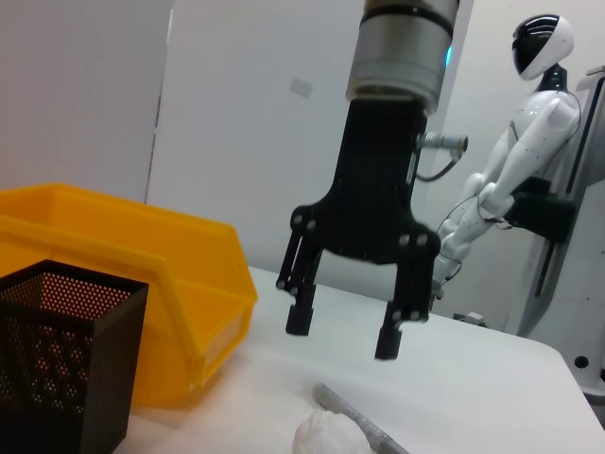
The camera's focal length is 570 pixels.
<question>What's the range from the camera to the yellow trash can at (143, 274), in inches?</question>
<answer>It's 15.5 inches away.</answer>
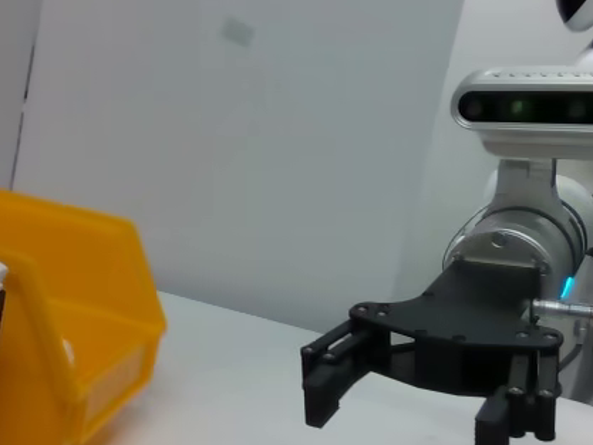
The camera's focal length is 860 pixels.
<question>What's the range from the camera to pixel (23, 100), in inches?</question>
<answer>It's 33.5 inches away.</answer>
